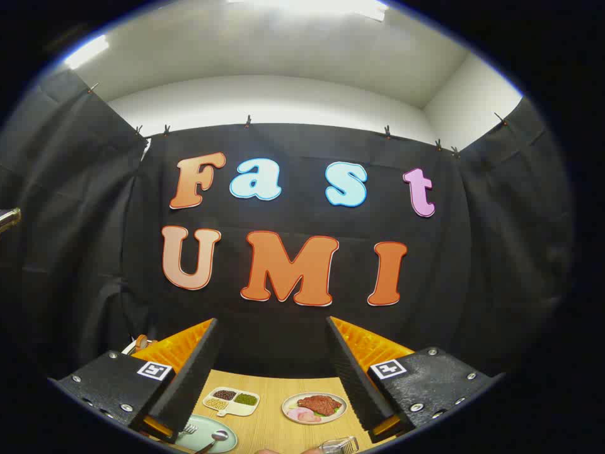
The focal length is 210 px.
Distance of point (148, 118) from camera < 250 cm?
yes
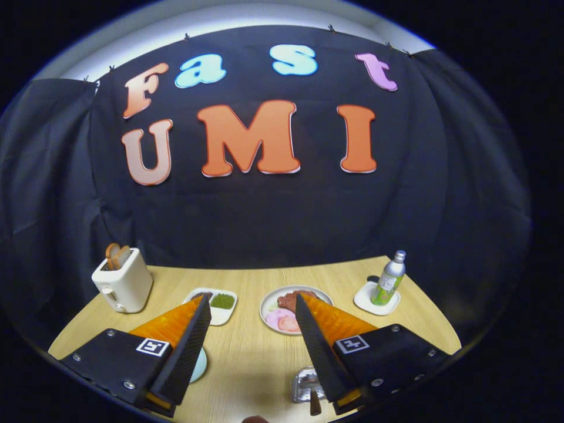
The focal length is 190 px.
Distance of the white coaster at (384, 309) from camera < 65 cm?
yes
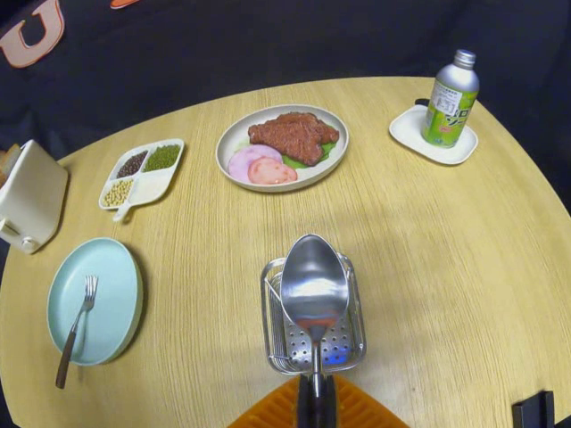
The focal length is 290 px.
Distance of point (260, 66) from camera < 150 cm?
yes
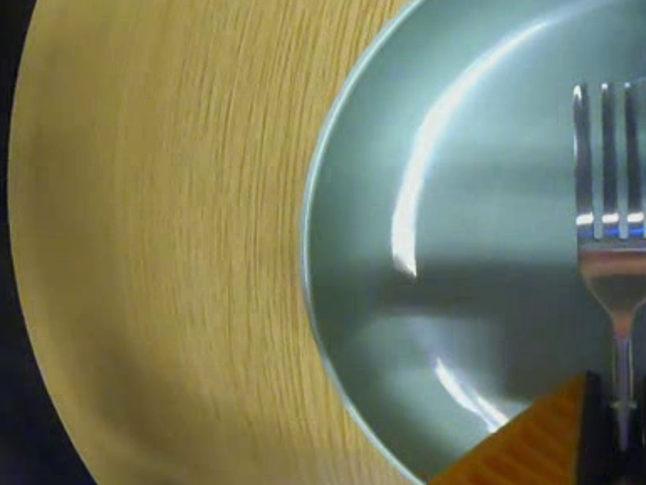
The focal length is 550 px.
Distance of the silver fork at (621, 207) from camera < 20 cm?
yes
